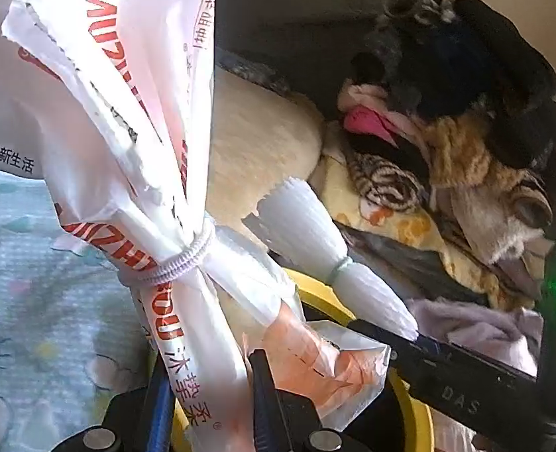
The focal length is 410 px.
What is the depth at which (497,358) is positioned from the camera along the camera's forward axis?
0.694 meters

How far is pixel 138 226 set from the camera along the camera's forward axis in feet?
0.289

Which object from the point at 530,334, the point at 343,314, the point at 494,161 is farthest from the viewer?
the point at 494,161

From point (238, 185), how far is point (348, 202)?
1.646ft

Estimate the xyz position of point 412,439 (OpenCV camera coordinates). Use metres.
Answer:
(0.134, 0.193, 0.330)

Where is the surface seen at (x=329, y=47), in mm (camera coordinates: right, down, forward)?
(219, -691, 1469)

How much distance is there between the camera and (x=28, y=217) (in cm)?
31.8

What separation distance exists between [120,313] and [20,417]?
0.397ft

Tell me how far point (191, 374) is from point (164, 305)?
0.021 m

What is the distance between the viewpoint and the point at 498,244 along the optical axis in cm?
92.7

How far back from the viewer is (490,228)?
3.121 ft

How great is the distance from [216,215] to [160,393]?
45.5 cm

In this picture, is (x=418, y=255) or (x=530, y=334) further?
(x=418, y=255)

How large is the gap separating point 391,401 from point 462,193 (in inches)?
30.15

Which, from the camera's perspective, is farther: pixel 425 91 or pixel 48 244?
pixel 425 91

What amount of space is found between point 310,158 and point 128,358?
2.757 ft

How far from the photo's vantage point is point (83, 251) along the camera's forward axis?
325mm

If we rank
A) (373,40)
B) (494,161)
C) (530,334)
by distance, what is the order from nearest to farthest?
(530,334)
(494,161)
(373,40)

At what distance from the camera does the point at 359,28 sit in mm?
1424

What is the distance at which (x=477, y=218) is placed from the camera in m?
0.975

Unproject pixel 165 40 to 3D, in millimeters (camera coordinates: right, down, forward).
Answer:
(-26, -47, 92)

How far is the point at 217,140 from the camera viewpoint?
2.405 ft
